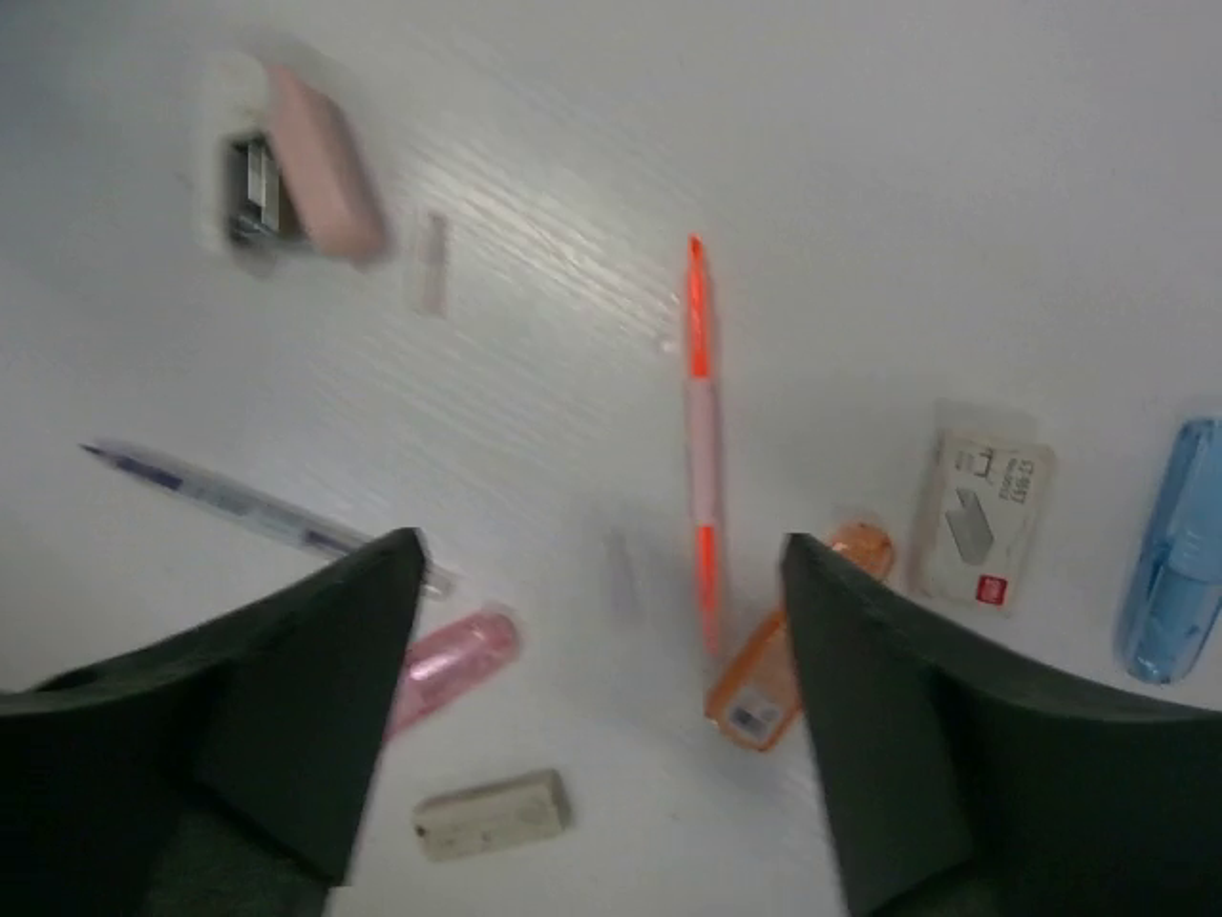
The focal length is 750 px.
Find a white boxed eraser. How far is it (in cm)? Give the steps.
Pixel: (990, 482)
Edges: (955, 600), (1001, 438)
Size in pixels = sqrt((1001 - 955)^2 + (600 - 438)^2) = 168 px
True size ≈ 5.2 cm
Depth = focal length * true size / size in pixels = 750 * 5.2 / 168 = 23.2 cm
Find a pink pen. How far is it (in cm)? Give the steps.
Pixel: (472, 648)
Edges: (423, 639), (457, 694)
Size in pixels = sqrt((457 - 423)^2 + (694 - 639)^2) = 65 px
True size ≈ 2.3 cm
Depth = focal length * true size / size in pixels = 750 * 2.3 / 65 = 26.5 cm
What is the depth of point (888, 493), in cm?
24.5
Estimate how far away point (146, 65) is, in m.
0.26
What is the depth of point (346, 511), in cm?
26.9
